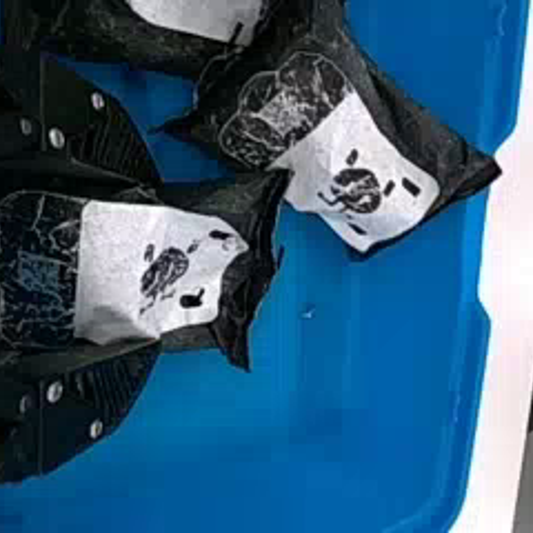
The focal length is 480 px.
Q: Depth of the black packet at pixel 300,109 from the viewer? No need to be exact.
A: 18 cm
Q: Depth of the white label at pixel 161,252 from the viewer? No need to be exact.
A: 18 cm
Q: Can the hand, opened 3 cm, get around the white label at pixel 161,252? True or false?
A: false
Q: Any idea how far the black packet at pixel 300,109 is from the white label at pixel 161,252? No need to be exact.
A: 8 cm
